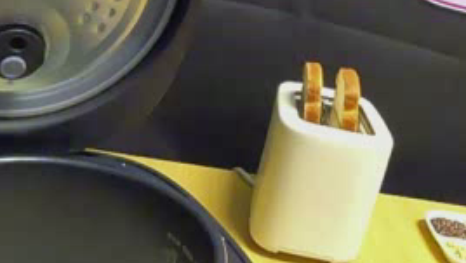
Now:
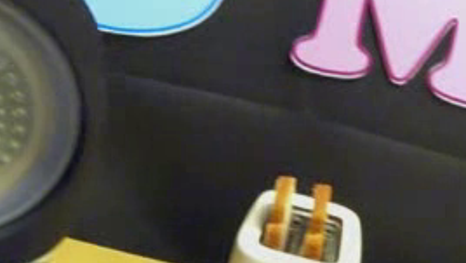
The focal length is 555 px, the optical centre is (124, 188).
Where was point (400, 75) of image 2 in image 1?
out of view
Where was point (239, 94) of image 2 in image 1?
out of view
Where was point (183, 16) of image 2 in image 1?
out of view
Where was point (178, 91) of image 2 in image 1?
out of view
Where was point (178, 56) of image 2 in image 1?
out of view
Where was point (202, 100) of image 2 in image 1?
[208, 5]
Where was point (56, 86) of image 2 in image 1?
out of view
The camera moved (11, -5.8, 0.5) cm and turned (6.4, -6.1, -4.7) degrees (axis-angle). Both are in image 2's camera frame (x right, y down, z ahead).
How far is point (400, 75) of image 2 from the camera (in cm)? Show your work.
Match in image 1: out of view, so can't triangulate
Depth by eye ~ 67.3 cm
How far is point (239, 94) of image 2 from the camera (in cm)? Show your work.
Match in image 1: out of view, so can't triangulate
Depth by eye ~ 72.6 cm
